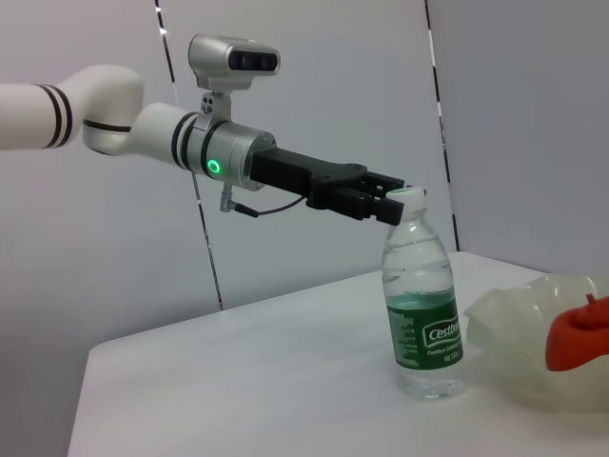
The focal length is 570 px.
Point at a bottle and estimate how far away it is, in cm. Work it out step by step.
Pixel: (417, 271)
Edge pixels: (404, 189), (434, 397)
Size in the image = √((434 - 404)² + (397 - 189)²) = 210 px
Actual size ≈ 18.1 cm
Distance = focal length × actual size / size in the image = 570 × 18.1 / 210 = 49.1 cm
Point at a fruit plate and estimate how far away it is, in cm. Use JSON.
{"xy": [510, 319], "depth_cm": 55.4}
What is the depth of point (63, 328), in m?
0.856
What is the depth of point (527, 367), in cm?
44.0
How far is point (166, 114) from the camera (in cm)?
55.3
